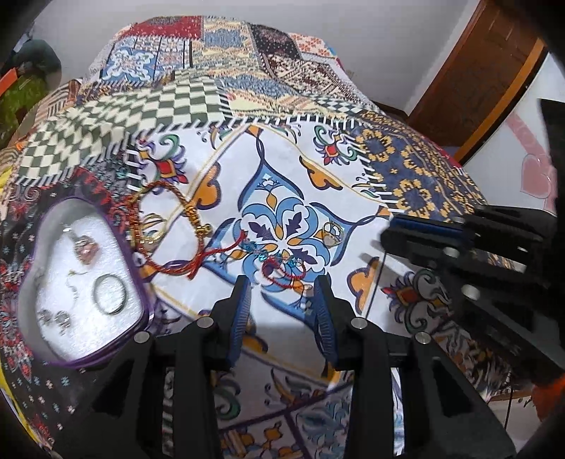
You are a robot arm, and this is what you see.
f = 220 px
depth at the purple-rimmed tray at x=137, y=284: 8.3cm
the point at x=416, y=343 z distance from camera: 6.1cm
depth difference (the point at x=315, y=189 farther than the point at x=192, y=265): 4.3cm
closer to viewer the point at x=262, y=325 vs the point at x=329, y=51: The point at x=262, y=325
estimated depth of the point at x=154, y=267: 11.4cm
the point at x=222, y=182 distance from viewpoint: 14.0cm
